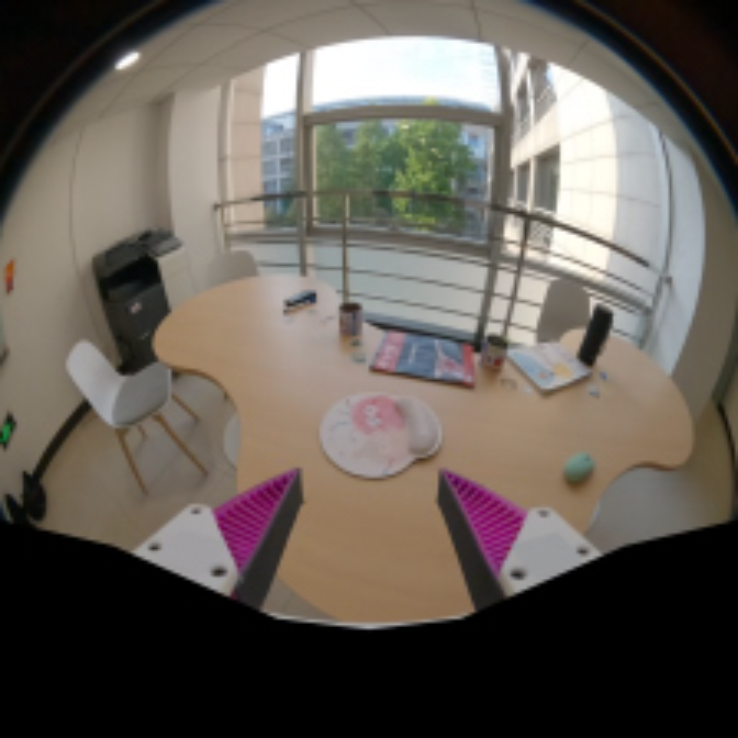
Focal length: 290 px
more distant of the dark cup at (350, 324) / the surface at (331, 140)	surface at (331, 140)
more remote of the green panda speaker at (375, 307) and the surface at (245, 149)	not in this picture
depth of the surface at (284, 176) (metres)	2.07
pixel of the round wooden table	(232, 364)
